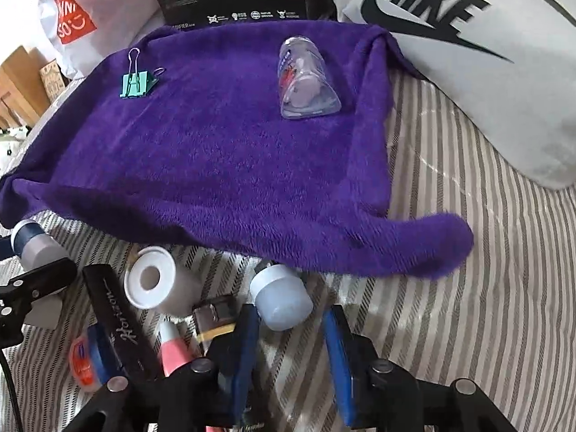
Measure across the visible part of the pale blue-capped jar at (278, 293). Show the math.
Physical size ≈ 2.9 cm
Opposite edges: (265, 267), (295, 326)
Apparent size = √((295 − 265)² + (326 − 267)²) = 66 px
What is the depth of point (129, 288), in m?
0.12
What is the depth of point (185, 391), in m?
0.06
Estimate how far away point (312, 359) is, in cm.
12.0
